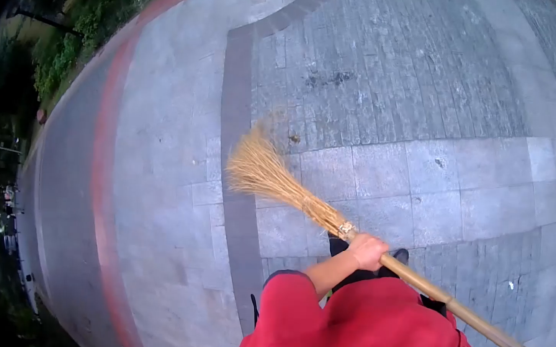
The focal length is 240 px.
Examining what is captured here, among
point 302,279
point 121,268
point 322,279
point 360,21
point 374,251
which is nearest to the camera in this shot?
point 302,279

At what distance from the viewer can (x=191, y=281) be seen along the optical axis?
161.5 centimetres

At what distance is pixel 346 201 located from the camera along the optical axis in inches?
49.09

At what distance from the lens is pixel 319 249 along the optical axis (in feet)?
4.14

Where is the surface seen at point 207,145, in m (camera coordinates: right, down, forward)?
(-0.515, -0.209, 1.669)

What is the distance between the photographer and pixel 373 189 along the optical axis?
3.936ft

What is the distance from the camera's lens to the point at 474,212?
3.212ft

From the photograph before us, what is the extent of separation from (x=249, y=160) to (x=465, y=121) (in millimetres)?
1239

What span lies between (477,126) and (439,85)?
0.36m

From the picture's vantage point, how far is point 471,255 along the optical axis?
0.94 meters

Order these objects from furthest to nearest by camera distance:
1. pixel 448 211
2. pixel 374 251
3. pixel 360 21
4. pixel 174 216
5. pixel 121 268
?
pixel 121 268 → pixel 174 216 → pixel 360 21 → pixel 448 211 → pixel 374 251

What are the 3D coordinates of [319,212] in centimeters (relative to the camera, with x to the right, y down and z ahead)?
(11.7, 11.1, 66.6)

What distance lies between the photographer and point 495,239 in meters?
0.90

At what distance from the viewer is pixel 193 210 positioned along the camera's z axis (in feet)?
5.37

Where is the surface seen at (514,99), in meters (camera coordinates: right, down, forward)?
(1.548, -0.579, 0.917)

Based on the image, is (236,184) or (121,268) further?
(121,268)

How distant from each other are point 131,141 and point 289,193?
207.4 centimetres

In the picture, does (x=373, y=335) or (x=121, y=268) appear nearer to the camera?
(x=373, y=335)

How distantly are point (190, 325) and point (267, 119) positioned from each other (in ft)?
5.86

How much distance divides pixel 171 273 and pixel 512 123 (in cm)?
277.5

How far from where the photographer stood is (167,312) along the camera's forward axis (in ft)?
5.66

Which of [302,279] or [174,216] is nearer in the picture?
[302,279]

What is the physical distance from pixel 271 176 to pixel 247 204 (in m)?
0.63
